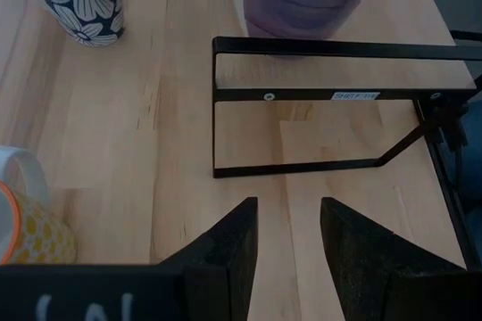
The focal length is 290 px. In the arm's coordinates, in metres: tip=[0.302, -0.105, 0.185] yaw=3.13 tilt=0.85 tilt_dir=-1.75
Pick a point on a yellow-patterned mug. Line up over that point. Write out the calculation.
Yellow-patterned mug: at (27, 236)
Spot straight below the gripper: (244, 275)
Gap right in the image ≈ -0.141 m
Gap up in the image ≈ 0.007 m
Image right, in the arm's axes = (cos(yaw), sin(yaw)) = (cos(3.13), sin(3.13)) = (-1.000, 0.012)
Image up, in the arm's axes = (-sin(yaw), cos(yaw)) = (-0.012, -1.000)
Move = gap right × image right + gap up × image up = -0.141 × (-1.000, 0.012) + 0.007 × (-0.012, -1.000) = (0.141, -0.009) m
New position = tip + move = (0.302, -0.105) + (0.141, -0.009) = (0.443, -0.114) m
Length of the move = √(0.141² + (-0.009)²) = 0.141 m
Lined up before the move (within 0.02 m)? 0.141 ≥ 0.02, so no
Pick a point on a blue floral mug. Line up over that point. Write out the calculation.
Blue floral mug: at (90, 18)
Spot straight below the gripper: (244, 275)
Gap right in the image ≈ -0.179 m
Gap up in the image ≈ 0.243 m
Image right, in the arm's axes = (cos(yaw), sin(yaw)) = (cos(3.13), sin(3.13)) = (-1.000, 0.012)
Image up, in the arm's axes = (-sin(yaw), cos(yaw)) = (-0.012, -1.000)
Move = gap right × image right + gap up × image up = -0.179 × (-1.000, 0.012) + 0.243 × (-0.012, -1.000) = (0.176, -0.245) m
New position = tip + move = (0.302, -0.105) + (0.176, -0.245) = (0.478, -0.350) m
Length of the move = √(0.176² + (-0.245)²) = 0.302 m
Lined up before the move (within 0.02 m)? 0.302 ≥ 0.02, so no
